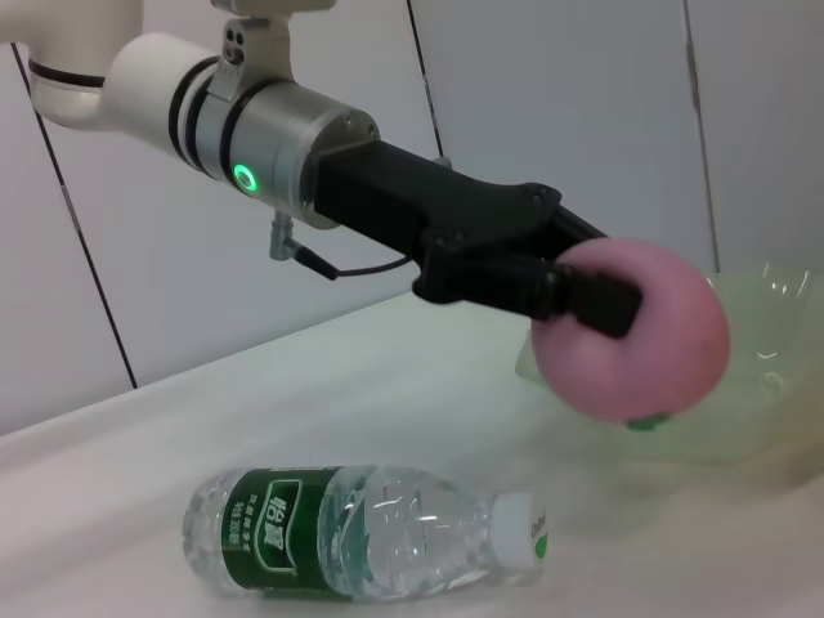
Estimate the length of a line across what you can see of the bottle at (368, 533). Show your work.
Physical span ≈ 18.0 cm
Opposite edges: (183, 533), (546, 533)
Span in pixels = 546 - 183 = 363 px
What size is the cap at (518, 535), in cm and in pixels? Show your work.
Physical span ≈ 3.2 cm
Opposite edges: (518, 493), (518, 569)
Span in pixels = 569 - 493 = 76 px
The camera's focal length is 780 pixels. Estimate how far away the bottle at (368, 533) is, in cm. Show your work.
Depth = focal length * physical span / span in pixels = 780 * 18.0 / 363 = 38.7 cm
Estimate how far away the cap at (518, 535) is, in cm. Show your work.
Depth = focal length * physical span / span in pixels = 780 * 3.2 / 76 = 32.8 cm
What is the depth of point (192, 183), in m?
0.802
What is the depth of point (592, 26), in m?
0.621
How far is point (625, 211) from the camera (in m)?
0.661
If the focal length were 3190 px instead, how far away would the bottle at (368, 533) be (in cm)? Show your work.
Depth = focal length * physical span / span in pixels = 3190 * 18.0 / 363 = 158.2 cm
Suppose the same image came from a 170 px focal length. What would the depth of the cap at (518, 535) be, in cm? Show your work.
Depth = focal length * physical span / span in pixels = 170 * 3.2 / 76 = 7.2 cm
